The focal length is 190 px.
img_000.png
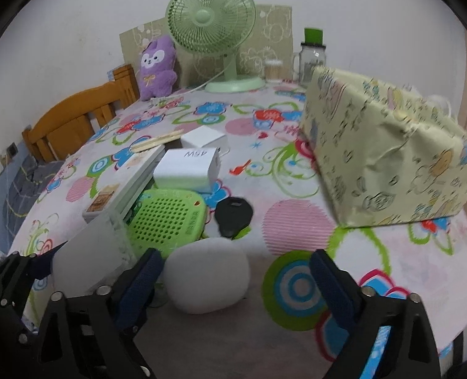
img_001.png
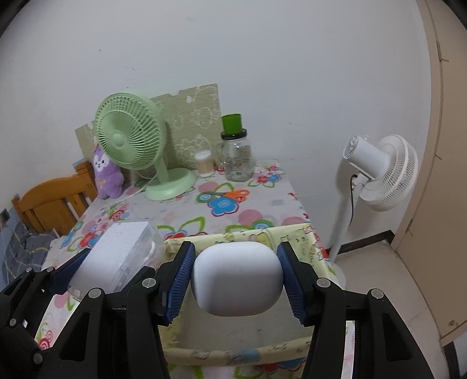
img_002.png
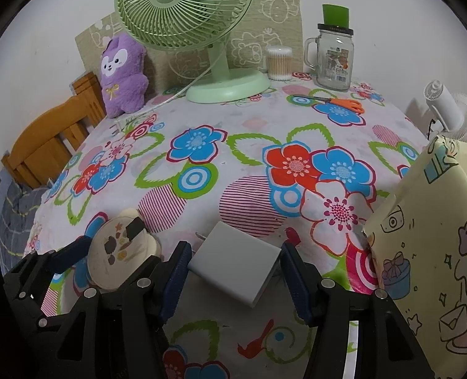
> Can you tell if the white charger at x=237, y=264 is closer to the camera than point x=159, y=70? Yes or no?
yes
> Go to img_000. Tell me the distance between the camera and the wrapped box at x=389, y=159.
about 7.8 centimetres
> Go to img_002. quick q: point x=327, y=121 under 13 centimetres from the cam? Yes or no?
no
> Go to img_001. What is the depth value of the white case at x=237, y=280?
about 9.1 centimetres
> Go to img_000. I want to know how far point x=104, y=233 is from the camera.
about 10.2 centimetres
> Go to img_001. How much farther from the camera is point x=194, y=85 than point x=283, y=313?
about 31.8 centimetres
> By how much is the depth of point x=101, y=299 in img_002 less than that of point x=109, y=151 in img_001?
36.2 centimetres
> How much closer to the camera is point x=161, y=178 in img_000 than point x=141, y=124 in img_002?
13.5 centimetres
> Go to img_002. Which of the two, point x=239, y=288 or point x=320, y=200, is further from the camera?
point x=320, y=200
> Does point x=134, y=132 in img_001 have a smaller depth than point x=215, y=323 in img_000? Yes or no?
no
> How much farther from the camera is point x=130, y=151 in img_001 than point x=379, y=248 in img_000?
29.1 centimetres
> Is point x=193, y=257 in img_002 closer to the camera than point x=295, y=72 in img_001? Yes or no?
yes
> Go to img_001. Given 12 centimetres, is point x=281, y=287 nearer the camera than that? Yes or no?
yes
